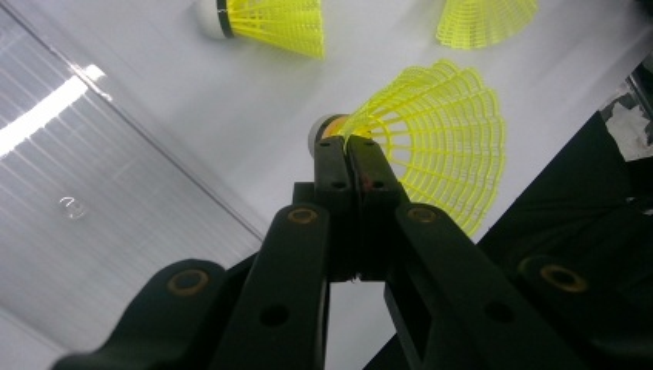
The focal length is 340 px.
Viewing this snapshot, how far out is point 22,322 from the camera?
0.212 metres

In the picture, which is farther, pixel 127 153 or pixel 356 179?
pixel 127 153

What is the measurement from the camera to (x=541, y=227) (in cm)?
36.1

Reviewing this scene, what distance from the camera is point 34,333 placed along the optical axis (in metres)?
0.215

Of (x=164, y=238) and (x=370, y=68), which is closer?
(x=164, y=238)

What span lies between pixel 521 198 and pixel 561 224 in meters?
0.056

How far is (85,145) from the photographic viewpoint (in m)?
0.210

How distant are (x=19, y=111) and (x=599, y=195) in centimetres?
52.7

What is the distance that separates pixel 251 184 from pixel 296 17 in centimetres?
11.3

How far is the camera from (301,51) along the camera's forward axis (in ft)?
0.688

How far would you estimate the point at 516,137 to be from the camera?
0.290 meters

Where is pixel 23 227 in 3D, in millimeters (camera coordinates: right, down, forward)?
(-189, 26, 207)

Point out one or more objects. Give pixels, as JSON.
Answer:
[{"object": "clear plastic tray", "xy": [93, 178]}]

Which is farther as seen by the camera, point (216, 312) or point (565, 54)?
point (565, 54)

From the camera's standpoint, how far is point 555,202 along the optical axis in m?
0.366

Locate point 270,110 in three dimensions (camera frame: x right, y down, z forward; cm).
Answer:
(-4.0, -5.3, 23.6)

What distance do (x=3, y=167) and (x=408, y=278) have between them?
25.0cm

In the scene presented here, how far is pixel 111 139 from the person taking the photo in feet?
0.701
